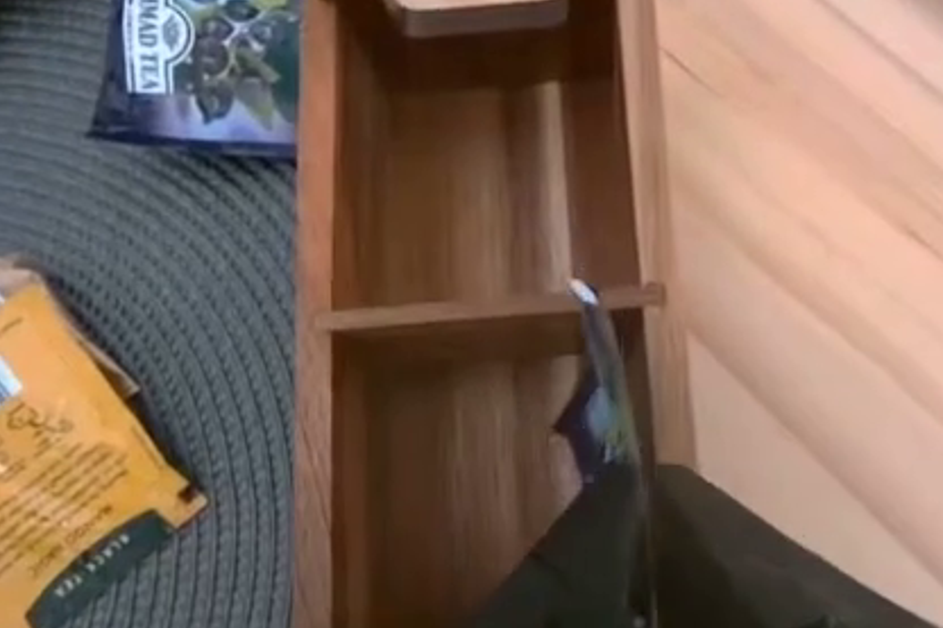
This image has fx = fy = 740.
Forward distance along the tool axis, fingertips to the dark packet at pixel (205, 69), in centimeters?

Looks like 11.8 cm.

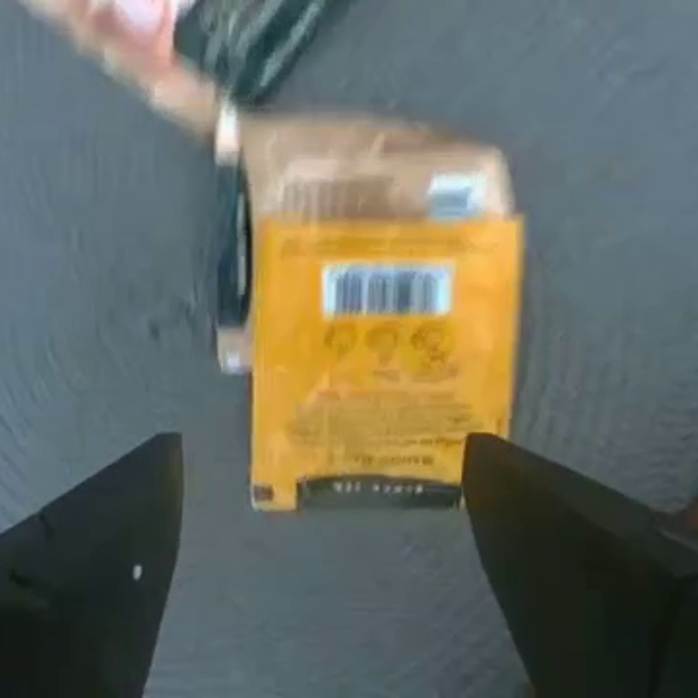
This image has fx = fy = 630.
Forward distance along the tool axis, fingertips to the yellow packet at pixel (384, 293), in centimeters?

Looks like 5.1 cm.

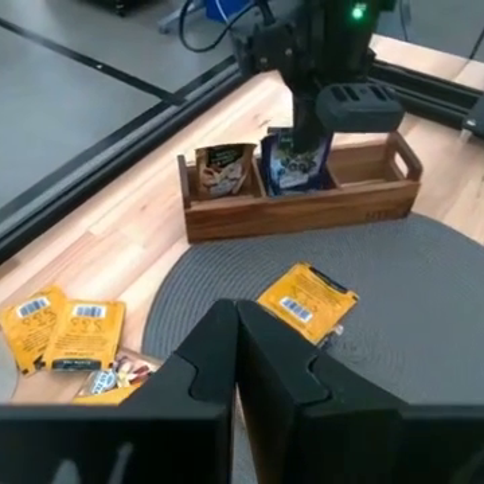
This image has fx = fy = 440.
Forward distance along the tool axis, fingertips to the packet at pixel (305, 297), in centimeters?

Looks like 26.8 cm.

